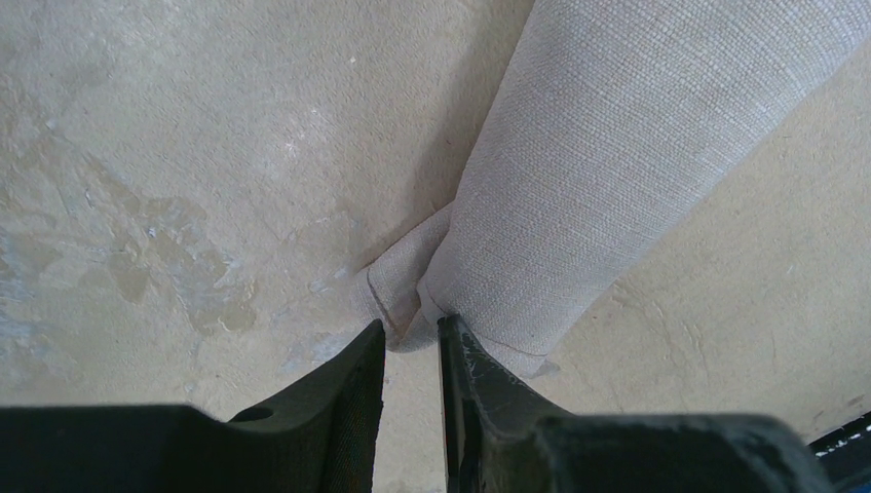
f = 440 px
Operator: Along the approach vector, what's the offset from the TCP to the cloth seen at (648, 87)?
Robot: 0.016 m
Operator: Would you need to slide right to line up with the cloth seen at (648, 87)? Reply YES or NO.
Robot: YES
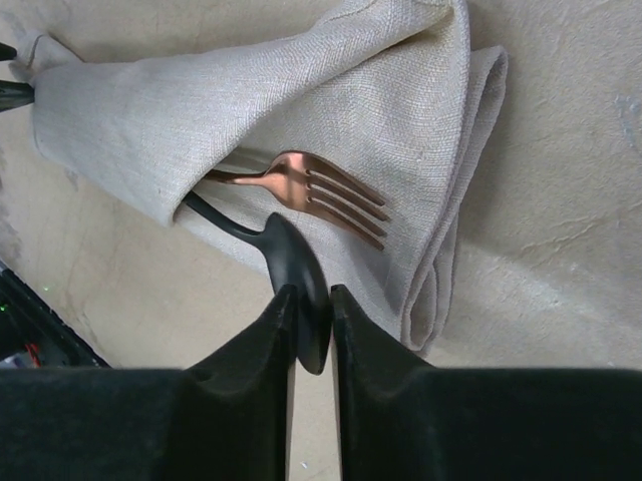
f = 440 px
Operator: Along the approach vector, what's the offset from the TCP to the cloth seen at (370, 92)?
Robot: 0.038 m
Operator: Would you need to slide right to line up with the cloth seen at (370, 92)? Reply YES or NO.
Robot: YES
